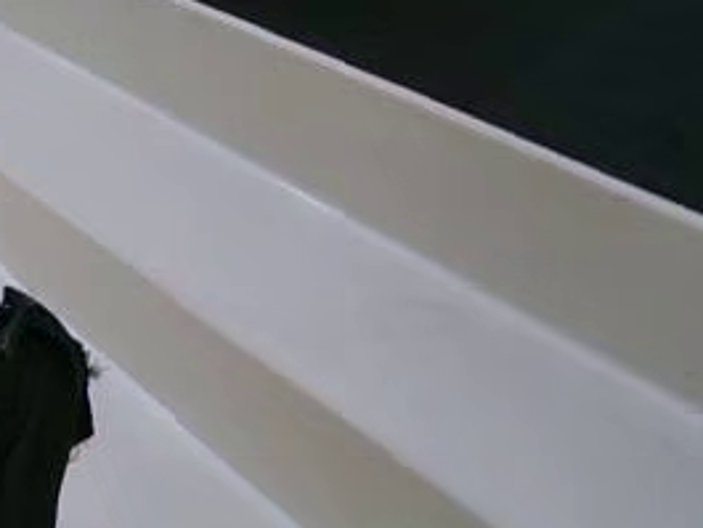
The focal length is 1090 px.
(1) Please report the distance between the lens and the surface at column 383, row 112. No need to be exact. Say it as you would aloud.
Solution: twenty centimetres
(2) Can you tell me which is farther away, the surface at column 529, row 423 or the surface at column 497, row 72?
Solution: the surface at column 497, row 72
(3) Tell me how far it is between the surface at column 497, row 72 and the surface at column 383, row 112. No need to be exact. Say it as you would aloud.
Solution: eight centimetres
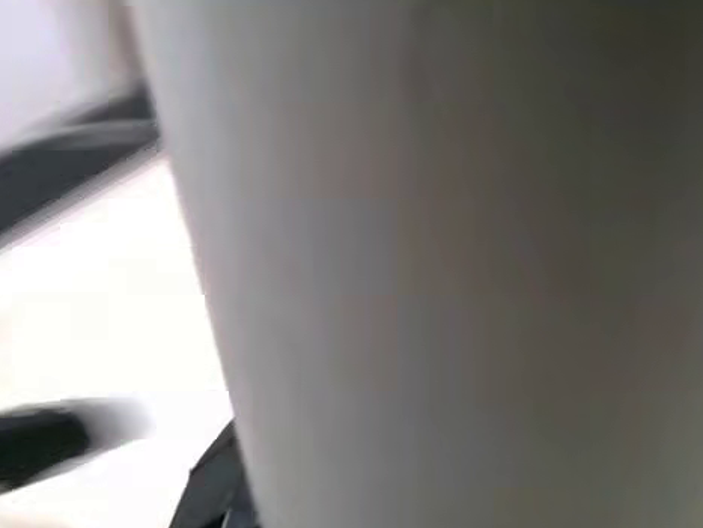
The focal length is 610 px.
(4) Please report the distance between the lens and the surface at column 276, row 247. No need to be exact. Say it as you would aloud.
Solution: five centimetres
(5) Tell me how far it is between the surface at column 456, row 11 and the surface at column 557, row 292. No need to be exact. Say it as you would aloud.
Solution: two centimetres
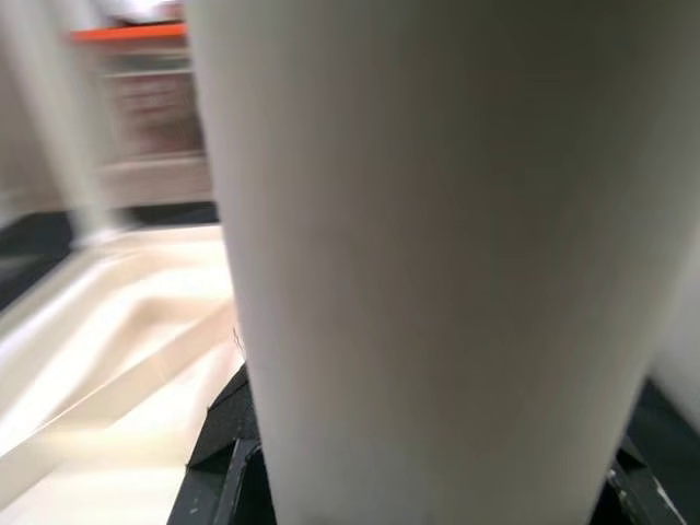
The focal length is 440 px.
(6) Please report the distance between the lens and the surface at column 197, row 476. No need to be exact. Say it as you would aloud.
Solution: six centimetres
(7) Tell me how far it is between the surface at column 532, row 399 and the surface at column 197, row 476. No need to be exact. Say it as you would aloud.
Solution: five centimetres
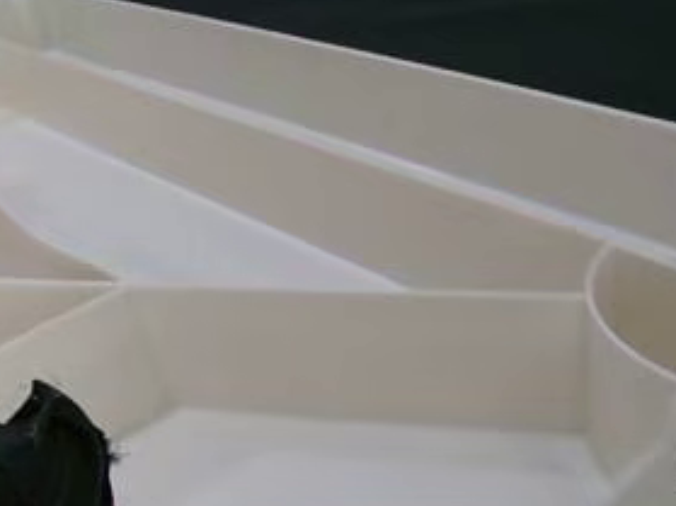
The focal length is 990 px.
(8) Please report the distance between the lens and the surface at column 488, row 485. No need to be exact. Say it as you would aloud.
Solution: nineteen centimetres
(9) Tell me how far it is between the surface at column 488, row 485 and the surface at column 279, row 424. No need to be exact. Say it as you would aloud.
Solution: five centimetres
